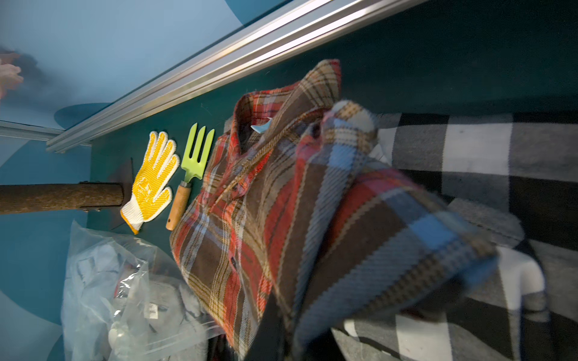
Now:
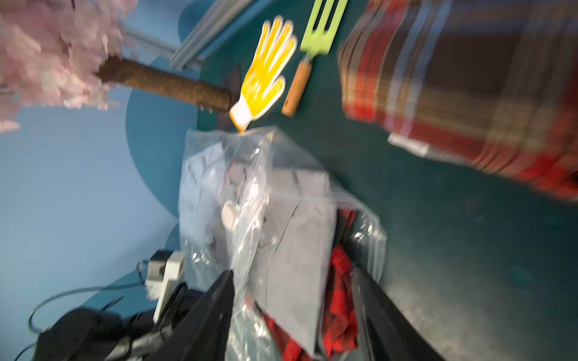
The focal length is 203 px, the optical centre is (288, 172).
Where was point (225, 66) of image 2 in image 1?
[117, 157]
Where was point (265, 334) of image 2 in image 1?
out of view
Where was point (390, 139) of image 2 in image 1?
hidden
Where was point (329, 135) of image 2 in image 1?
hidden
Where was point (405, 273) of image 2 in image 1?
out of view
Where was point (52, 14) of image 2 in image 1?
out of view
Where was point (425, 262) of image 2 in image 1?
out of view
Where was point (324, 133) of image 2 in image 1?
hidden
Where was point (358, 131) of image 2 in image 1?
hidden
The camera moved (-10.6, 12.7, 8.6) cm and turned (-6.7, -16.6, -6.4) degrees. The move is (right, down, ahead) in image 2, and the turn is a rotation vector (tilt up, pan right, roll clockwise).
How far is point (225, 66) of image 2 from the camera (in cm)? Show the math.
Match in image 1: (117, 157)
Lens distortion: small, but non-square pixels can throw off triangulation
Depth by eye: about 58.0 cm
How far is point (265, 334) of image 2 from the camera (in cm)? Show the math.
Match in image 1: out of view, so can't triangulate
Depth by eye: about 35.7 cm
